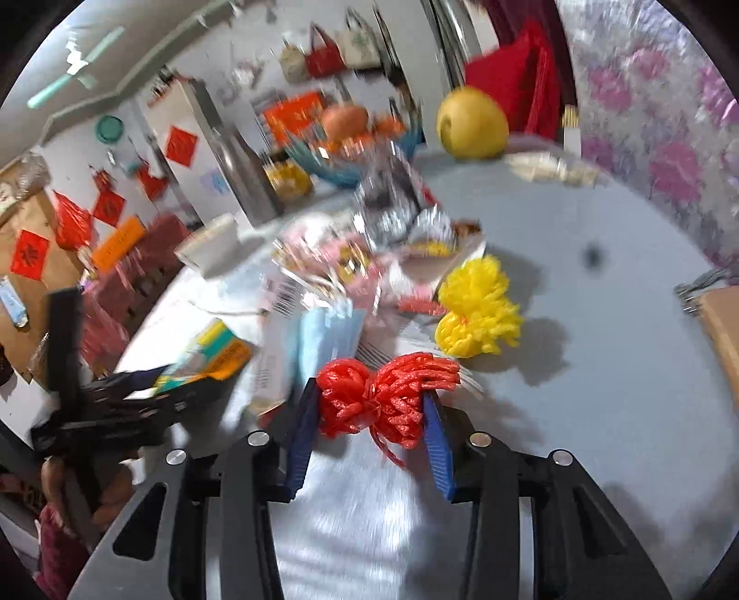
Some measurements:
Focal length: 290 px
Is the spot at (x=197, y=137) nearer the camera than the spot at (x=448, y=514) is?
Options: No | Yes
No
What's the distance from my viewpoint to the spot at (x=354, y=78)?
Options: 3.41 metres | 2.39 metres | 4.87 metres | 1.67 metres
1.67 metres
Give me the direct distance from the spot at (x=154, y=399) to the spot at (x=461, y=86).
Options: 13.44 metres | 2.41 metres | 7.57 metres | 4.27 metres
2.41 metres
